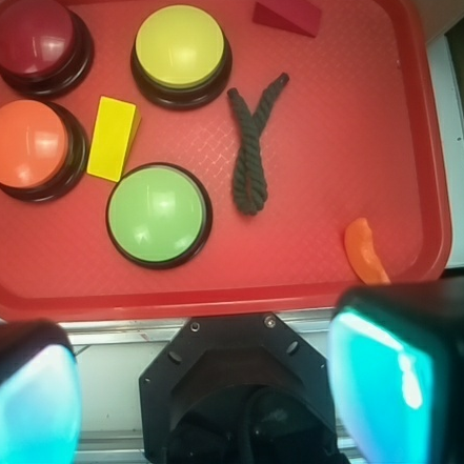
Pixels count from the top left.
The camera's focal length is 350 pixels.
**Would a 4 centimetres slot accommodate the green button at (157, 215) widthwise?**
No

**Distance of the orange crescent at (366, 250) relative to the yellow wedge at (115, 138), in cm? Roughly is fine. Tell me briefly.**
Roughly 23 centimetres in a straight line.

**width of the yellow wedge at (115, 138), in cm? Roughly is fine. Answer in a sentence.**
My estimate is 3 centimetres.

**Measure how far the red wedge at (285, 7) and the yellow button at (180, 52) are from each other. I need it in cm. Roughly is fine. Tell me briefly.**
Around 11 centimetres.

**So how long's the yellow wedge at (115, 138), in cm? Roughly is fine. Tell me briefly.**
7 centimetres or so.

